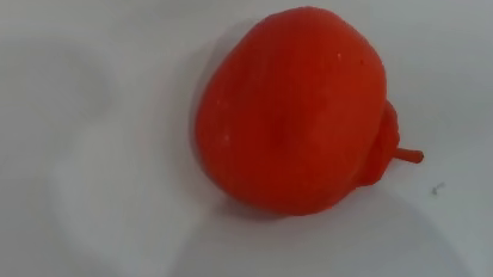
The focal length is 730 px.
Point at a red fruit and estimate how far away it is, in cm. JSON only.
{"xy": [296, 129], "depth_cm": 27.0}
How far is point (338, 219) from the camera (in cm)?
32.3
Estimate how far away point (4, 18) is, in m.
0.32
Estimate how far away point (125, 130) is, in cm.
31.4
